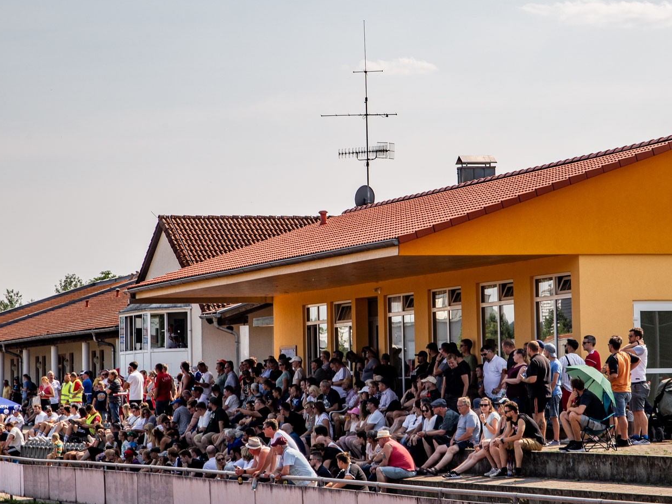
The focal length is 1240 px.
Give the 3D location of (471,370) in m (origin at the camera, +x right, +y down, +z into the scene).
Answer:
(2.15, 1.88, 19.63)

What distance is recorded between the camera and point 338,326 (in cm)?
2899

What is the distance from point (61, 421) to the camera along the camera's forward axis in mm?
28430

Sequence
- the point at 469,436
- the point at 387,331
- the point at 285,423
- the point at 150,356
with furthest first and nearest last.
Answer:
1. the point at 150,356
2. the point at 387,331
3. the point at 285,423
4. the point at 469,436

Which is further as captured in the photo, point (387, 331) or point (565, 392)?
point (387, 331)

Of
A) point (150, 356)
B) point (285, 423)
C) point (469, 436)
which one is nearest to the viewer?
point (469, 436)

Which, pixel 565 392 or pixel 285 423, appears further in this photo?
pixel 285 423

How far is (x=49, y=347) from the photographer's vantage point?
181 feet

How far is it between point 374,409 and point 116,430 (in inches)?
317

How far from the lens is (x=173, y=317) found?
135 feet

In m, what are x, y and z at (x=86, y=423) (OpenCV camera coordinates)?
(-5.68, 3.91, 28.46)

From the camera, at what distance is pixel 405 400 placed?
20.0 meters

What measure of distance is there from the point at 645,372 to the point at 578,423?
189 cm

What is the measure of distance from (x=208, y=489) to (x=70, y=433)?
10.3 meters

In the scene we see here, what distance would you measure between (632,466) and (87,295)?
1895 inches

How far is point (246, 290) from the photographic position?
29.1 metres

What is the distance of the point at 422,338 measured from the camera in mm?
24841

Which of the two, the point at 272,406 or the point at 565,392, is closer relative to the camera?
the point at 565,392

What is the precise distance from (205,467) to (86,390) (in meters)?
14.5

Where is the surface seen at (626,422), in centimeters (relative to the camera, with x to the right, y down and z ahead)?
(384, 225, 1630)

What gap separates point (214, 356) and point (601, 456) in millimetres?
25890

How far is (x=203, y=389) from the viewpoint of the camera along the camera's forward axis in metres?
26.0

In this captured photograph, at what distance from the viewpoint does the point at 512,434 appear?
52.7ft
